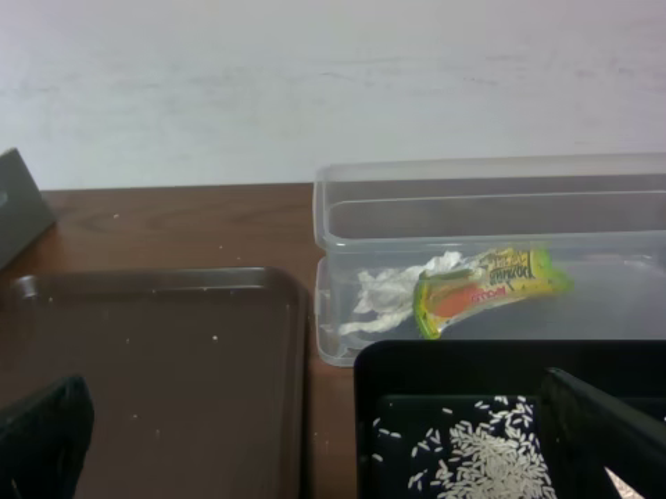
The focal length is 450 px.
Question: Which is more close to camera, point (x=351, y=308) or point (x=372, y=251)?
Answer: point (x=372, y=251)

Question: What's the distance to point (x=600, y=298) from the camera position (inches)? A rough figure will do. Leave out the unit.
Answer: 14

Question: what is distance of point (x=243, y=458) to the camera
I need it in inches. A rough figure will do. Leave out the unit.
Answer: 10

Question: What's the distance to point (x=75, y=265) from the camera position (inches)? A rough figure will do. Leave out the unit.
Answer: 18

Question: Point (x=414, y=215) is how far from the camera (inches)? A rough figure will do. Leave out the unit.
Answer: 16

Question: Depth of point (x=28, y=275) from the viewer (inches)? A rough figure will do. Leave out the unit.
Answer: 17

